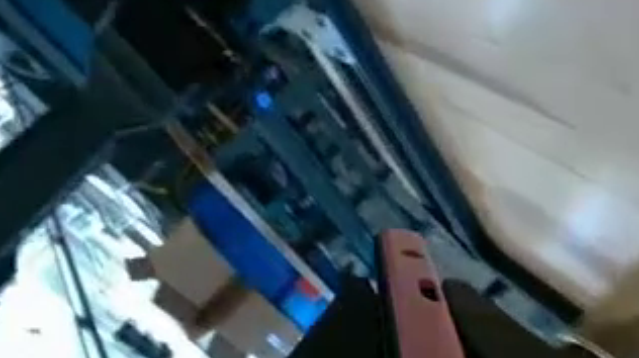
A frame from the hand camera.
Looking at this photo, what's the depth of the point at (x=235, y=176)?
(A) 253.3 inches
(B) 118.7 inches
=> B
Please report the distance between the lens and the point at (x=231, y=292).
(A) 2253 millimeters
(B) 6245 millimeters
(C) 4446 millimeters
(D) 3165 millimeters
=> D
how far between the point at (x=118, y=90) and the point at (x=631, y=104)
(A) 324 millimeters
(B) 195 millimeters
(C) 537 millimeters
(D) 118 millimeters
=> A
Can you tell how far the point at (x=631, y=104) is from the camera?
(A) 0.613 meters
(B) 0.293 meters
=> B
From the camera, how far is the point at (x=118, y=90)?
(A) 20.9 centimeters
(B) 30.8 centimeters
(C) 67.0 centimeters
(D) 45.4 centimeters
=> D
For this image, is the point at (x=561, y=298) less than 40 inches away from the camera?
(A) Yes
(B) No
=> A
